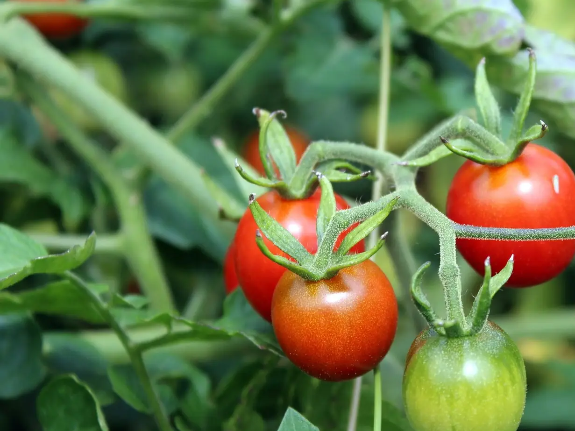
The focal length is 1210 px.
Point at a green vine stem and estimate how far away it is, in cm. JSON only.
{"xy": [122, 201], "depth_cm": 37.9}
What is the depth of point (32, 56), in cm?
36.3
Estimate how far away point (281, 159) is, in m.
0.290
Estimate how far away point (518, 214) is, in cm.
27.8
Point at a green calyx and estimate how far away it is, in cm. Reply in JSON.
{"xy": [326, 235], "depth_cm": 25.1}
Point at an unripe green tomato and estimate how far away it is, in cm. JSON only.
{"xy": [465, 392], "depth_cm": 24.7}
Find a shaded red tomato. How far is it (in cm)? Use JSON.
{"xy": [517, 208], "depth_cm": 27.8}
